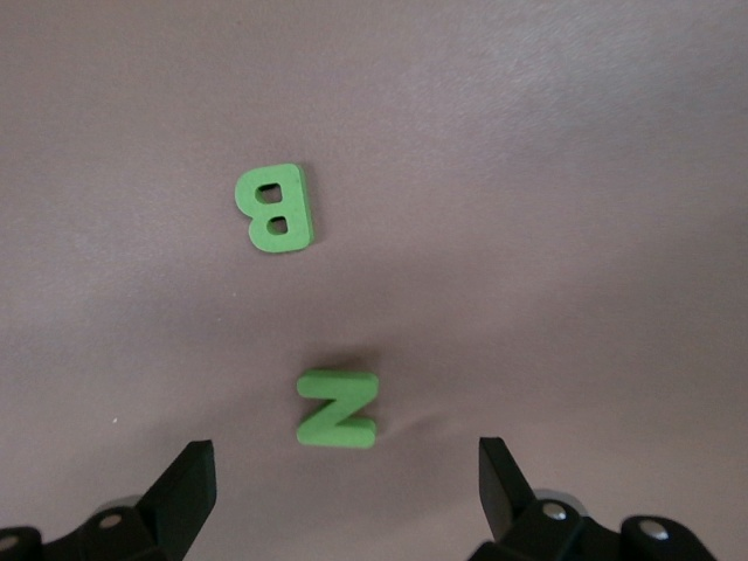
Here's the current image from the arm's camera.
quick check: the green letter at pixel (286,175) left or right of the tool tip left
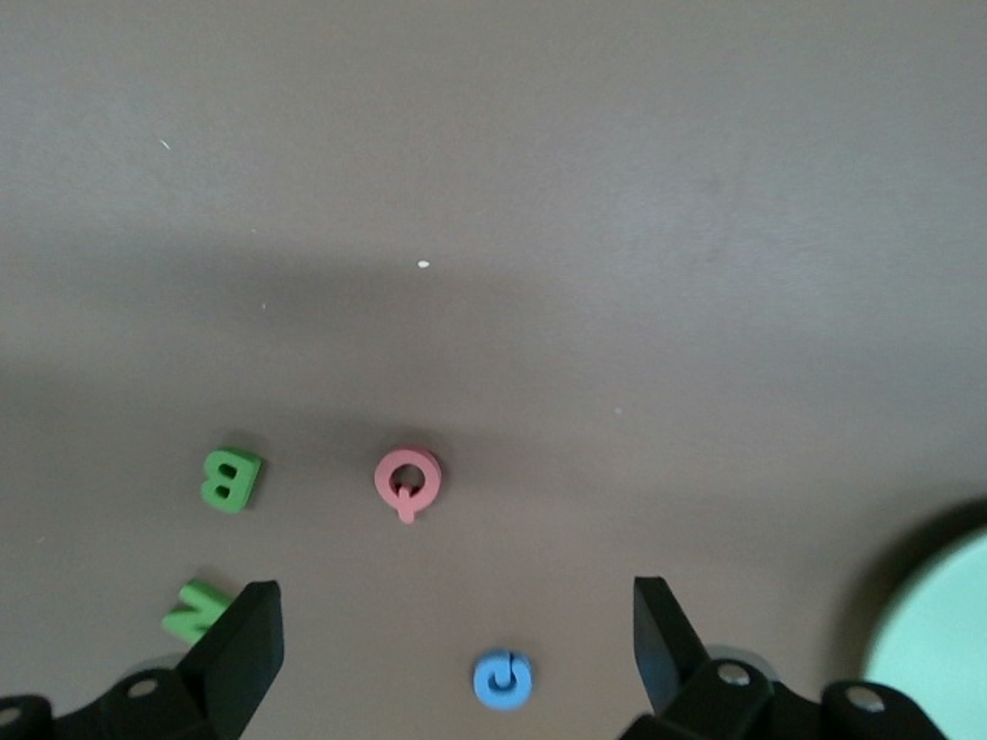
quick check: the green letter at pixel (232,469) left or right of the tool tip left
